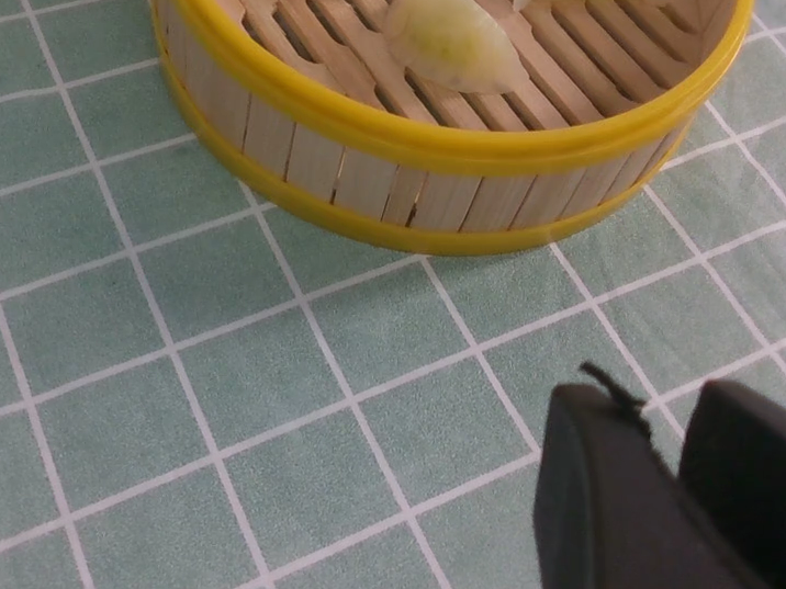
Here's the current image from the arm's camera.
### Looking at this picture, how long is the pale yellow-green dumpling seen at (x=445, y=35)? Reply in plain English.
At full length, the pale yellow-green dumpling seen at (x=445, y=35) measures close to 5.7 centimetres.

### Verify: width of the pale yellow-green dumpling seen at (x=445, y=35) > 6 centimetres? True or false?
False

### How far back from the lens is the pale yellow-green dumpling seen at (x=445, y=35)? Reply in plain English.
In camera coordinates, the pale yellow-green dumpling seen at (x=445, y=35) has a depth of 35.5 centimetres.

